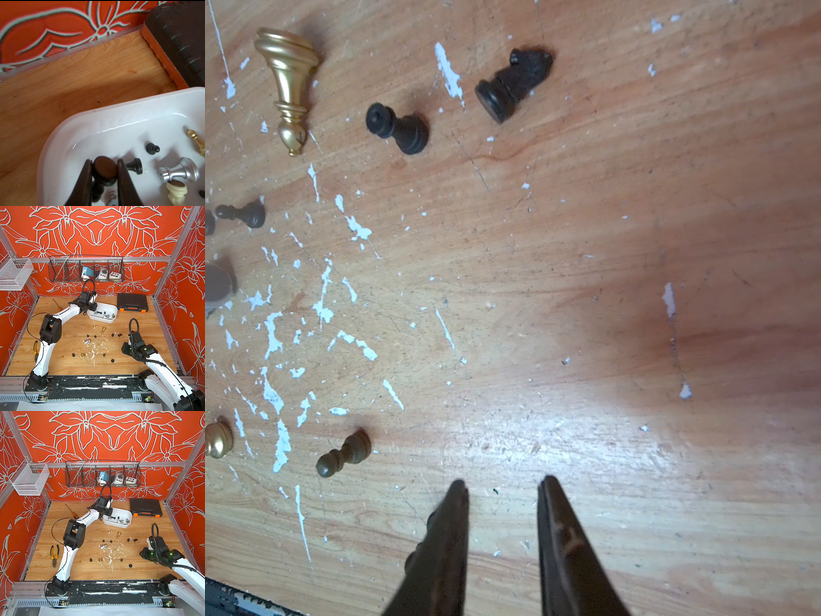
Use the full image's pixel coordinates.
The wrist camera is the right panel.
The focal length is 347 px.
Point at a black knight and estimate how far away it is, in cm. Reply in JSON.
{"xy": [514, 81], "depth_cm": 14.3}
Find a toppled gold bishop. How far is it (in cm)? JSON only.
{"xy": [287, 81], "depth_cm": 18.8}
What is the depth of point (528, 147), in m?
0.153
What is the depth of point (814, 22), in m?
0.111
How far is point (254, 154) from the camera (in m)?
0.229
